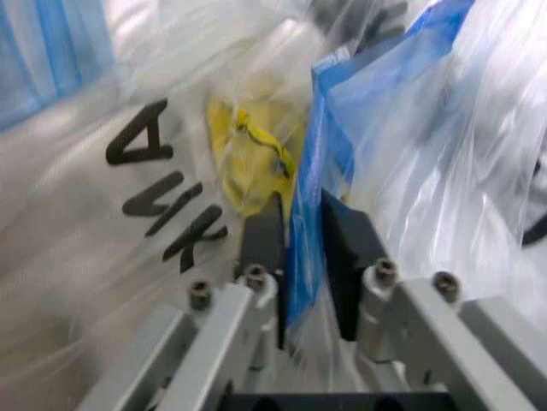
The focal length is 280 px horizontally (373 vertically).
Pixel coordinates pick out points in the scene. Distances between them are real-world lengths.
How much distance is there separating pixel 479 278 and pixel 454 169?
4.3 cm

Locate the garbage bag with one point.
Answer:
(342, 110)

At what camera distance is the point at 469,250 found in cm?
13.2

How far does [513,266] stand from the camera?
0.121 metres

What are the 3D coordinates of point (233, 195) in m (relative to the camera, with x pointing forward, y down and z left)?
(0.203, -0.007, 0.027)

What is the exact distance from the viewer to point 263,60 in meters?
0.207

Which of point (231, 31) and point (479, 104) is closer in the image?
point (479, 104)

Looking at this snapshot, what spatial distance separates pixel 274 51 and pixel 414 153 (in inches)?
4.40

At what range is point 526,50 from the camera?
137 mm

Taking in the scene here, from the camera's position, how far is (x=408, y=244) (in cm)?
15.1

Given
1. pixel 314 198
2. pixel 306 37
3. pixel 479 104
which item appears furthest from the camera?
pixel 306 37

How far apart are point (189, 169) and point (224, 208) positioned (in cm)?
3.2

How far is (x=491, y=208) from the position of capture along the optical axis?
13.1 centimetres

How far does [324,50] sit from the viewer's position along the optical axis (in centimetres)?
18.6

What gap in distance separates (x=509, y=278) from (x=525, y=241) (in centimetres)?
1.4

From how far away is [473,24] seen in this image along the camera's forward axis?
148mm

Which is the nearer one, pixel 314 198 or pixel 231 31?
pixel 314 198

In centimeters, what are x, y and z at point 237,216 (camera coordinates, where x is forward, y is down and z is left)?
(20.2, 0.5, 2.5)
